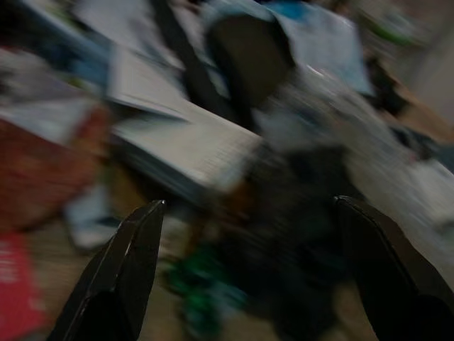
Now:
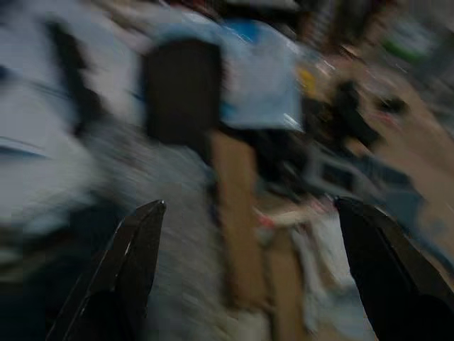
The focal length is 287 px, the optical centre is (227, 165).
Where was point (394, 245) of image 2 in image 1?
on the gripper
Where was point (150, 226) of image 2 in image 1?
on the gripper
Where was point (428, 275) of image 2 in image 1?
on the gripper
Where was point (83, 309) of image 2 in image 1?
on the gripper
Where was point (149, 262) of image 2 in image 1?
on the gripper
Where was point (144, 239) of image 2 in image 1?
on the gripper
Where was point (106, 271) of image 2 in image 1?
on the gripper
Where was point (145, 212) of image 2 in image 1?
on the gripper
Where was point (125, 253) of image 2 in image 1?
on the gripper
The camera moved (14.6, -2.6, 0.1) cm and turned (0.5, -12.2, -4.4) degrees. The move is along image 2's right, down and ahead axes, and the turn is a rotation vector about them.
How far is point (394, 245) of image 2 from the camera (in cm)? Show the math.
Same point in image 1: it moves with the camera, so can't triangulate
Depth by eye ≈ 7.2 cm
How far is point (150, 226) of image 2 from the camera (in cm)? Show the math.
Same point in image 1: it moves with the camera, so can't triangulate
Depth by eye ≈ 9.1 cm
